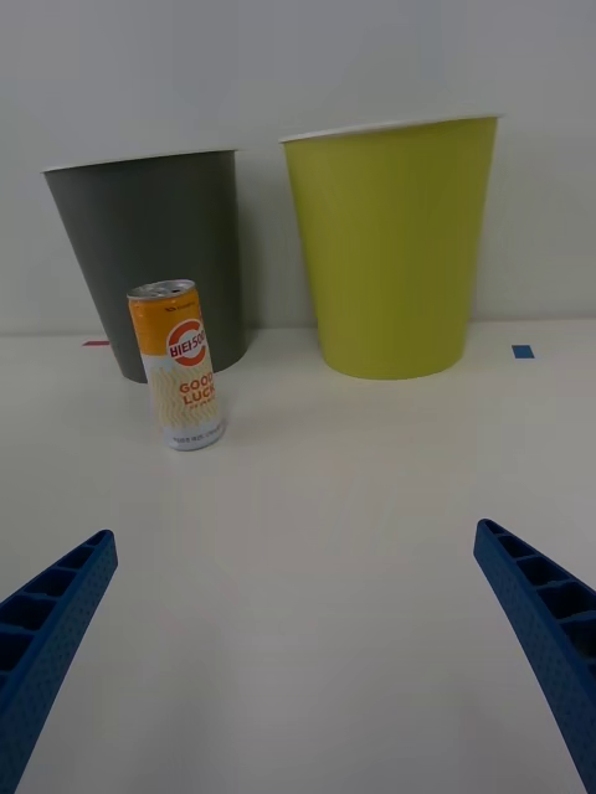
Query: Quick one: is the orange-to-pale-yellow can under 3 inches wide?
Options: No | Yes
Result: Yes
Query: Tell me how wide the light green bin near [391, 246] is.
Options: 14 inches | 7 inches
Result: 7 inches
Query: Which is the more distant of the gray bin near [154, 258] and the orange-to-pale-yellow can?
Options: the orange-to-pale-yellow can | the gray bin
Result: the gray bin
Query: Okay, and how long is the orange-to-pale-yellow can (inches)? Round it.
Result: 6 inches
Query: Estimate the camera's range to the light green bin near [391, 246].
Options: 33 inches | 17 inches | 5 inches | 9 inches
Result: 17 inches
